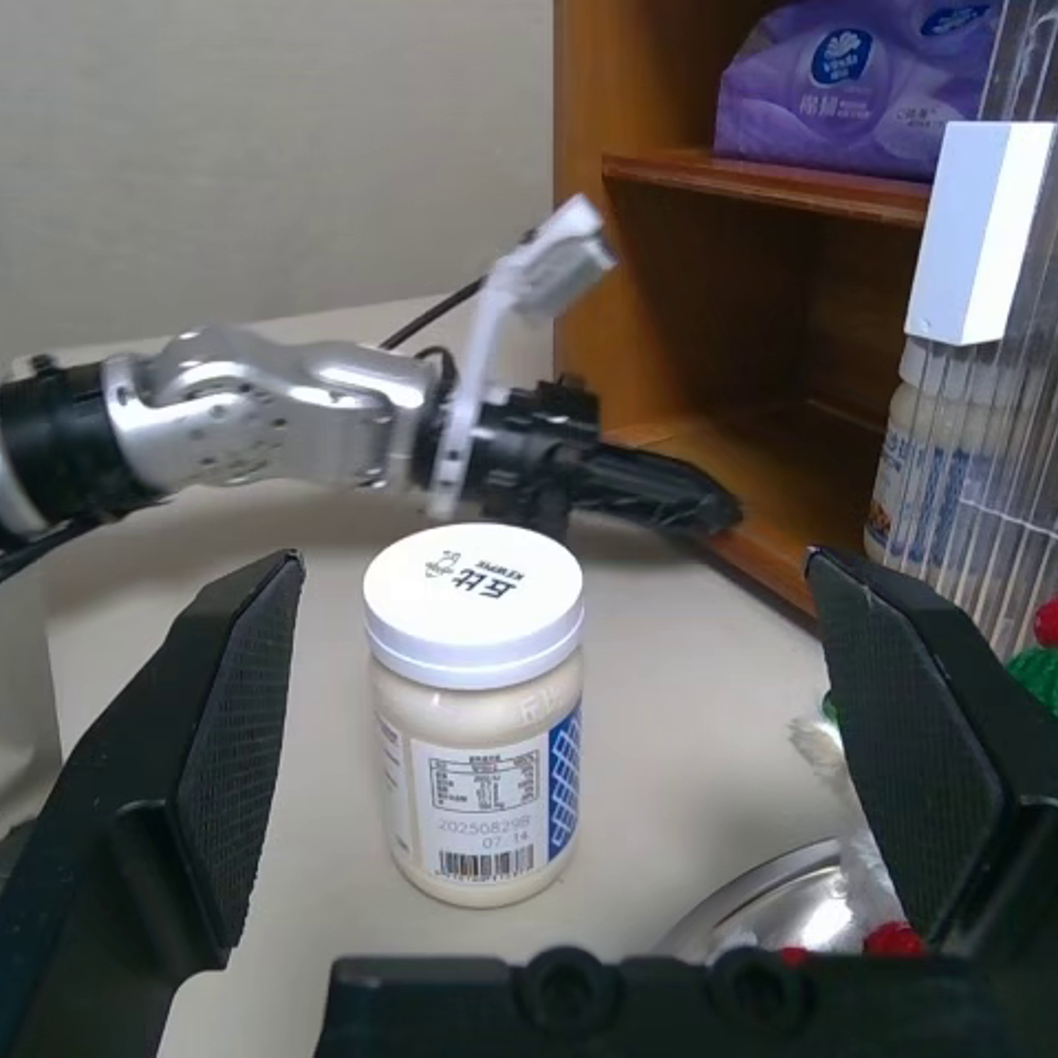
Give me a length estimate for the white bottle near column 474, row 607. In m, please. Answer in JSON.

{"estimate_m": 0.099}

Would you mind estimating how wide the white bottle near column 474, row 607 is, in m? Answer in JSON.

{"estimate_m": 0.050}

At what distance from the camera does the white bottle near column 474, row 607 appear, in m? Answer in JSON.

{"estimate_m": 0.204}

